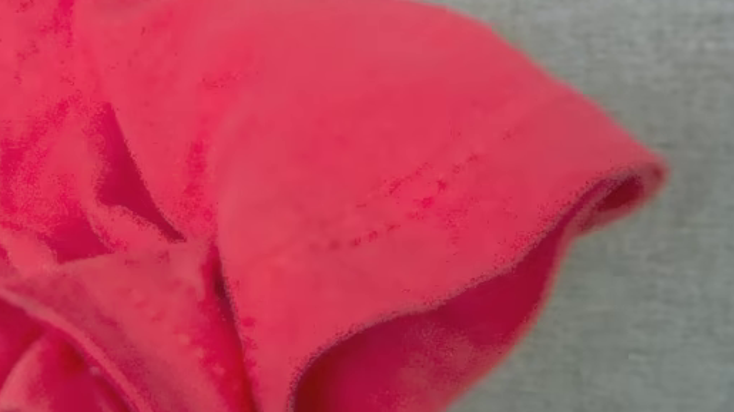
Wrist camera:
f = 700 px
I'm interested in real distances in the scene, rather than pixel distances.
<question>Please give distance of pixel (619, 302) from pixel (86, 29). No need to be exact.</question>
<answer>Approximately 13 cm</answer>
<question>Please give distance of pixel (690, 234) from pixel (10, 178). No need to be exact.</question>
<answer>Approximately 15 cm</answer>
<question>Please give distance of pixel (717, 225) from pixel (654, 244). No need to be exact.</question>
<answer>Approximately 1 cm</answer>
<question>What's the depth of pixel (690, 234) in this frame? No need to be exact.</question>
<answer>Approximately 15 cm</answer>
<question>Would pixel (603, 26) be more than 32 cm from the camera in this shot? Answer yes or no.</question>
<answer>No</answer>
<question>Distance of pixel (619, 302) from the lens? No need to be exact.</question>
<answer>Approximately 15 cm</answer>
